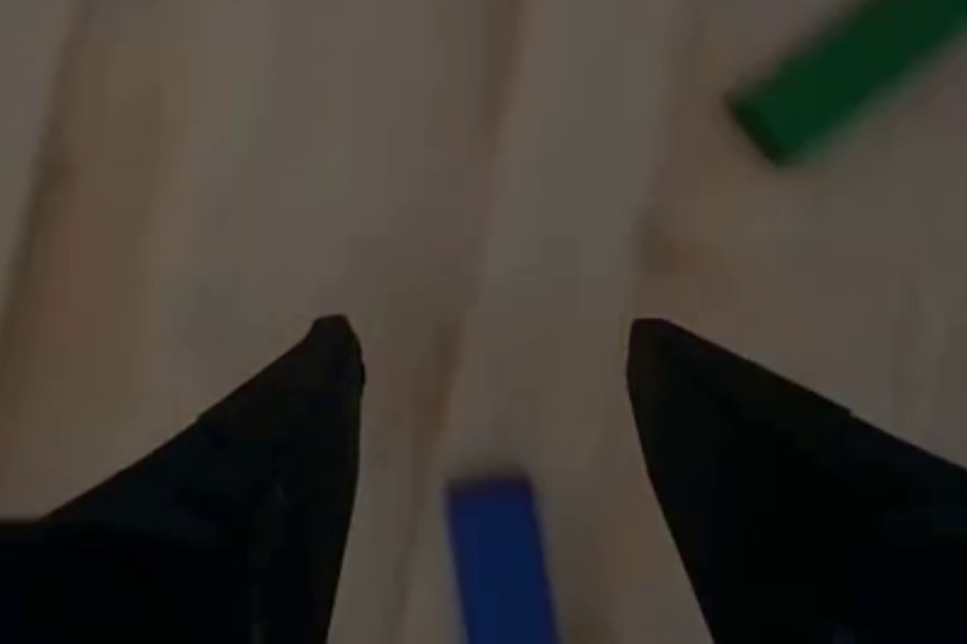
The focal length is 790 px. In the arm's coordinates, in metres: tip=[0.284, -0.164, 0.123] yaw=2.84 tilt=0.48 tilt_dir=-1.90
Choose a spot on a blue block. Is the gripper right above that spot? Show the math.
Blue block: at (499, 560)
Going straight down, the gripper lands at: (459, 332)
Gap right in the image ~ 0.010 m
Gap up in the image ~ -0.061 m
Image right, in the arm's axes = (cos(yaw), sin(yaw)) = (cos(2.84), sin(2.84)) = (-0.955, 0.297)
Image up, in the arm's axes = (-sin(yaw), cos(yaw)) = (-0.297, -0.955)
Move = gap right * image right + gap up * image up = 0.010 * (-0.955, 0.297) + (-0.061) * (-0.297, -0.955) = (0.009, 0.061) m
New position = tip + move = (0.284, -0.164) + (0.009, 0.061) = (0.293, -0.103) m
Distance to move = sqrt(0.009**2 + 0.061**2) = 0.062 m
Lined up (within 0.02 m)? 0.062 >= 0.02, so no
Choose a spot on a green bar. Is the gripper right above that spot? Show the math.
Green bar: at (861, 52)
Going straight down, the gripper lands at: (459, 332)
Gap right in the image ~ 0.114 m
Gap up in the image ~ 0.079 m
Image right, in the arm's axes = (cos(yaw), sin(yaw)) = (cos(2.84), sin(2.84)) = (-0.955, 0.297)
Image up, in the arm's axes = (-sin(yaw), cos(yaw)) = (-0.297, -0.955)
Move = gap right * image right + gap up * image up = 0.114 * (-0.955, 0.297) + 0.079 * (-0.297, -0.955) = (-0.132, -0.042) m
New position = tip + move = (0.284, -0.164) + (-0.132, -0.042) = (0.152, -0.206) m
Distance to move = sqrt((-0.132)**2 + (-0.042)**2) = 0.139 m
Lined up (within 0.02 m)? 0.139 >= 0.02, so no
